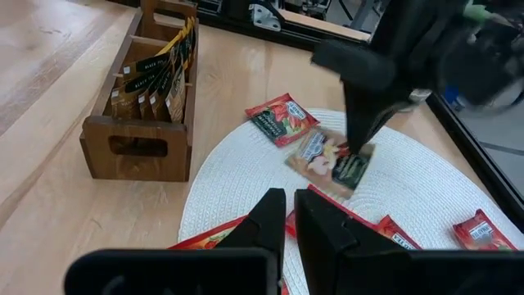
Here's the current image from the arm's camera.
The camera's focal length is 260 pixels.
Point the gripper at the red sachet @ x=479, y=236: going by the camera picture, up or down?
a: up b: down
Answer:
b: down
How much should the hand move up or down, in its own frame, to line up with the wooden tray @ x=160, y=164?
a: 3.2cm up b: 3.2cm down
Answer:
b: 3.2cm down
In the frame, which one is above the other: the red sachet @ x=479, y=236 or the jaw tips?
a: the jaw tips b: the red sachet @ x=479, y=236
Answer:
a: the jaw tips
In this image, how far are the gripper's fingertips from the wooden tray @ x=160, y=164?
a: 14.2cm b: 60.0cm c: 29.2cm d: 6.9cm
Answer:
a: 14.2cm
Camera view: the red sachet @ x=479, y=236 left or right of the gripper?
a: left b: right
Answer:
b: right
